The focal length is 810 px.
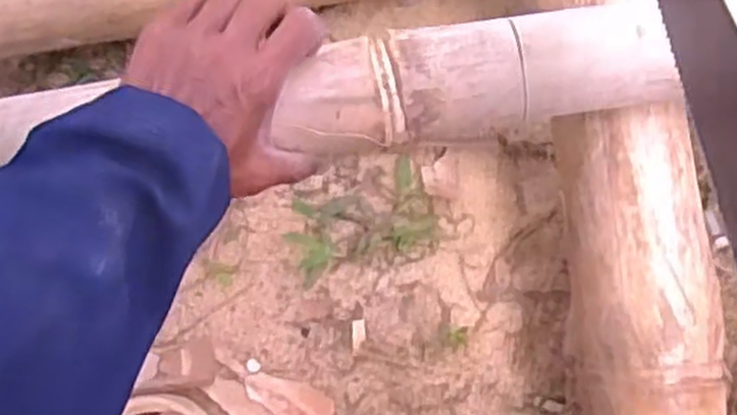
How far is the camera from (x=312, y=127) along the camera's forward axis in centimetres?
46.5

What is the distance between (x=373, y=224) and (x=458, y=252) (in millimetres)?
70

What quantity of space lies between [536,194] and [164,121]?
347 mm

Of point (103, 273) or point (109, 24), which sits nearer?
point (103, 273)

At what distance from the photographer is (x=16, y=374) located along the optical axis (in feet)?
1.033

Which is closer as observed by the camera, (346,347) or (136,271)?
(136,271)

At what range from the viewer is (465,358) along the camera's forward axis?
0.629 meters

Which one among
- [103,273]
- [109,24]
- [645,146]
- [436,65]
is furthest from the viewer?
[109,24]

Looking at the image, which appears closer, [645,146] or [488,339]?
[645,146]

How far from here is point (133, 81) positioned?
428 mm

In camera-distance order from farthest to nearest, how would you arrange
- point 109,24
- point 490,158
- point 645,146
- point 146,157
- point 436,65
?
1. point 490,158
2. point 109,24
3. point 645,146
4. point 436,65
5. point 146,157

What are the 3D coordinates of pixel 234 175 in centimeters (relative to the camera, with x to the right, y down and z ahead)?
(-7.3, -1.8, 44.0)

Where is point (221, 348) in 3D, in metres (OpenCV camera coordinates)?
(-0.113, 0.107, 0.632)

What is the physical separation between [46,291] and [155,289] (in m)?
0.085

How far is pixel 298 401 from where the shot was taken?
630 mm

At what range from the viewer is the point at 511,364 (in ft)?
2.077

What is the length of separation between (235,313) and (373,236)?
0.402ft

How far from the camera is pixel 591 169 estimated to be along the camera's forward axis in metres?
0.535

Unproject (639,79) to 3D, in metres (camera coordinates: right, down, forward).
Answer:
(0.159, -0.076, 0.470)

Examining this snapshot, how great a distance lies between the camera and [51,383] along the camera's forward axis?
33.2cm

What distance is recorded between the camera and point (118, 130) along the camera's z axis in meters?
0.396

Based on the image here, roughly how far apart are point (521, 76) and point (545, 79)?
15mm

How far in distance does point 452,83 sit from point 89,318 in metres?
0.231
